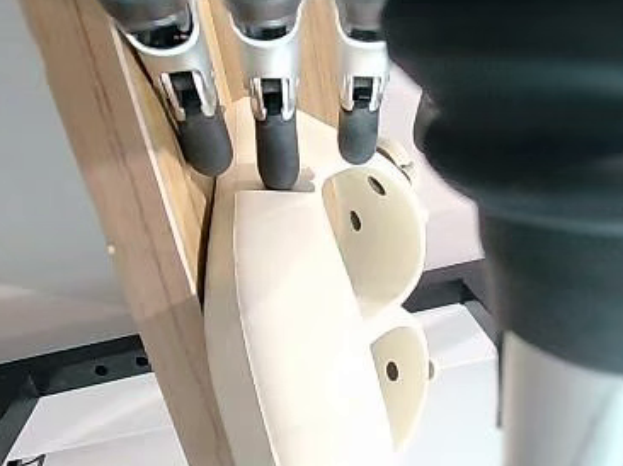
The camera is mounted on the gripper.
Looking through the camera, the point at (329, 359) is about 0.11 meters away.
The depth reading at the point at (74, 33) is 0.09 meters.
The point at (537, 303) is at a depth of 0.06 meters.
